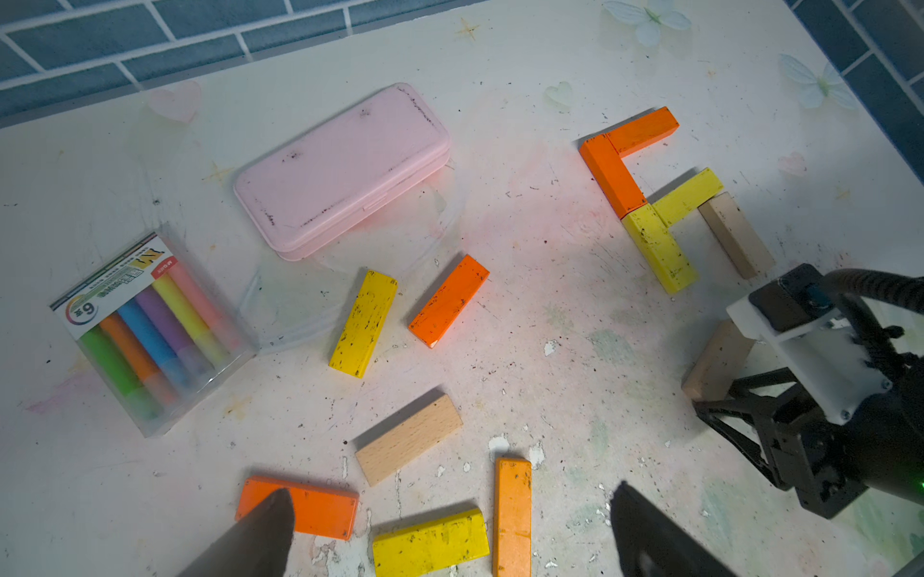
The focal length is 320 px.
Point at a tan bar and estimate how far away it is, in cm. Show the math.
Location: (735, 234)
Endpoints: (722, 246), (751, 226)
Size in the image = sqrt((751 - 722)^2 + (246 - 226)^2) = 35 px
Real size: about 3.6 cm
Distance from the camera = focal length * real size / size in the image = 320 * 3.6 / 35 = 32.9 cm
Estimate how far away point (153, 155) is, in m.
0.320
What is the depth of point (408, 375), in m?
0.295
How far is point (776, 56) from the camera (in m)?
0.432
